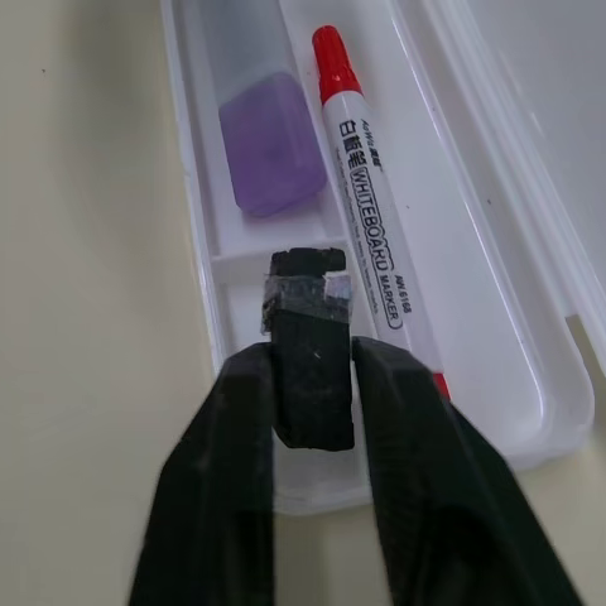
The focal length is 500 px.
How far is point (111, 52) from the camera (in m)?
0.187
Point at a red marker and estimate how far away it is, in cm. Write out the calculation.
Location: (379, 240)
Edge pixels: (347, 222), (396, 208)
Size in the image = sqrt((396 - 347)^2 + (222 - 208)^2) = 51 px
Physical size: about 1.4 cm
Depth = focal length * physical size / size in the image = 500 * 1.4 / 51 = 13.7 cm
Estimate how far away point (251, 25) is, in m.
0.151
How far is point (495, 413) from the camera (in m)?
0.131
